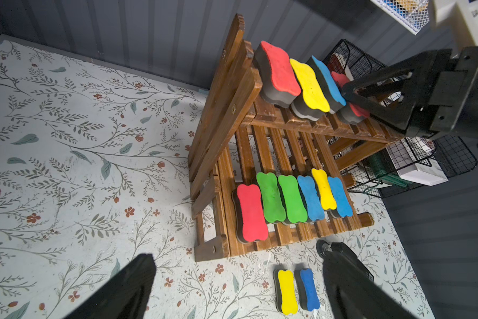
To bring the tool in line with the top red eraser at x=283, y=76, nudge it right.
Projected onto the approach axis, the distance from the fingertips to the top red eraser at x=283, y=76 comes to 0.130 m.
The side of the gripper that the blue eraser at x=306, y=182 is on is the right.
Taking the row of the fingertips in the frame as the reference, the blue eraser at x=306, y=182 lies above it.
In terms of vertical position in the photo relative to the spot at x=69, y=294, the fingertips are further up.
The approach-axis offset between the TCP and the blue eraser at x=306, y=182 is 0.187 m.
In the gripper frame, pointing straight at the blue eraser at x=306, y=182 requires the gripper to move down.
